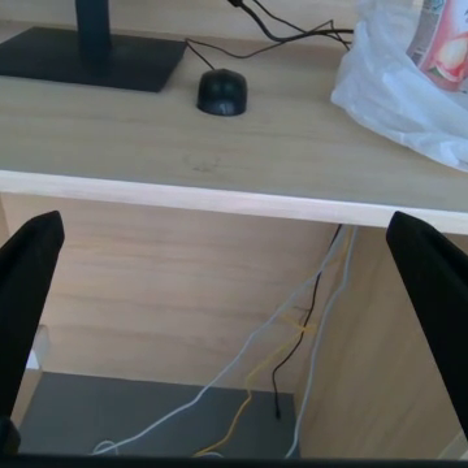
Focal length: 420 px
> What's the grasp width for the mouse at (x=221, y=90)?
46mm.
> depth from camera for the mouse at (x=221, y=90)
409mm.
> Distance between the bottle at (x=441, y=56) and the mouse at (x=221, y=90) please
222mm.
